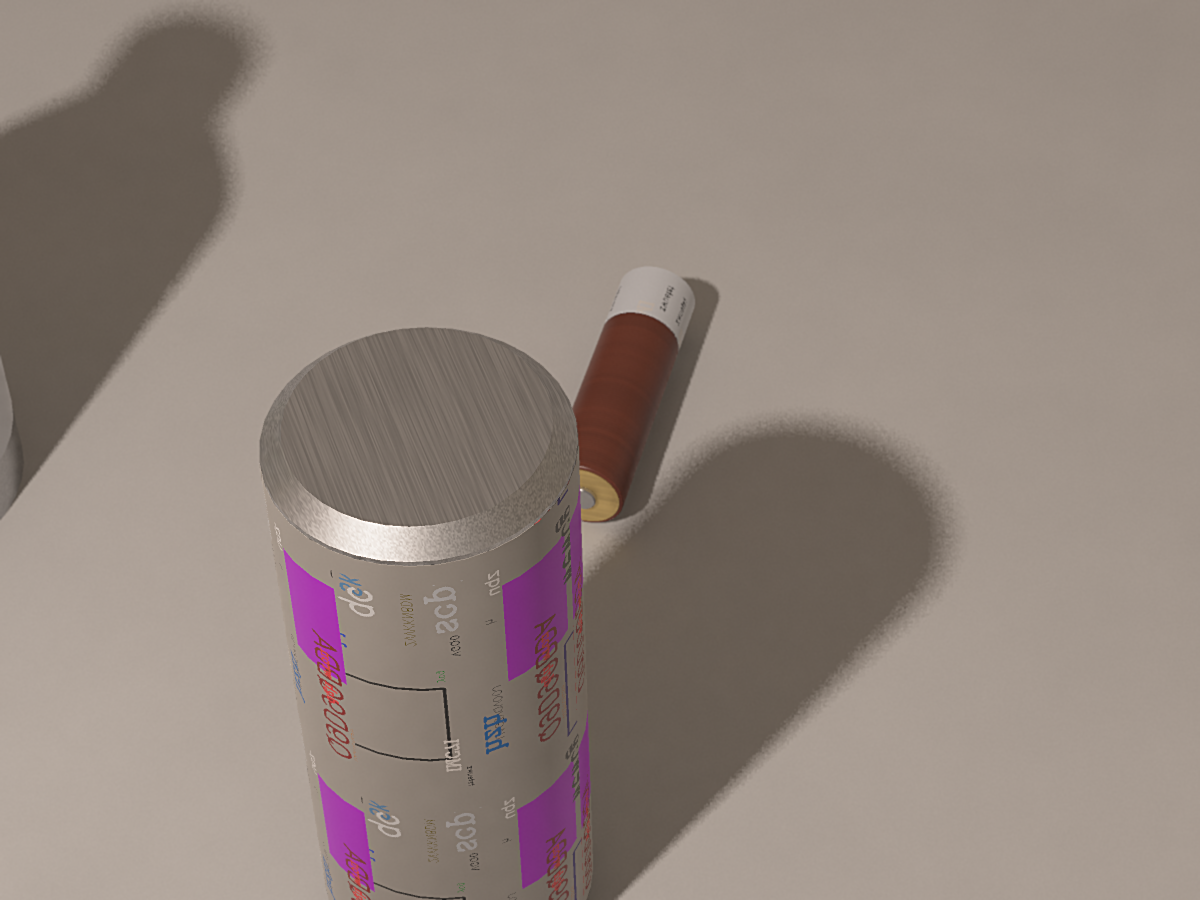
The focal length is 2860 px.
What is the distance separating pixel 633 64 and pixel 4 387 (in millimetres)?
198

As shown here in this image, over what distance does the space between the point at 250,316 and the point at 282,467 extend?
0.715ft

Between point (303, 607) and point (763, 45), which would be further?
point (763, 45)

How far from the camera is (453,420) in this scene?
473 millimetres

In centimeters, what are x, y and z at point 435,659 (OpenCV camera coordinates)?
(-2.7, 3.5, 47.6)

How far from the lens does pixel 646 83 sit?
736 millimetres

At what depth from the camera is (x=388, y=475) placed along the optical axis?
46.5 centimetres

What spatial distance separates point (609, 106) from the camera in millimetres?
730

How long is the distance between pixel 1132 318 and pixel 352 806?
0.25m

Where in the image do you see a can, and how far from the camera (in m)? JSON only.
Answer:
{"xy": [435, 616], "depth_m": 0.468}

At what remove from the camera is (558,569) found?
0.48m

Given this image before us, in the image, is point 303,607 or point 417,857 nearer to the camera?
point 303,607

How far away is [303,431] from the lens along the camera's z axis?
0.47 m

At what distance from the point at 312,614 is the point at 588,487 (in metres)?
0.15

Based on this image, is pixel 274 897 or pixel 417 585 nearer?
pixel 417 585

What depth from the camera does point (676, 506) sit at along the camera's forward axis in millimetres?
638

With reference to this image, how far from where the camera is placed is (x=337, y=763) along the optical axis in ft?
1.67

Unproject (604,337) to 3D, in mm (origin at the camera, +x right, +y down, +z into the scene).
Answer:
(1, -26, 652)
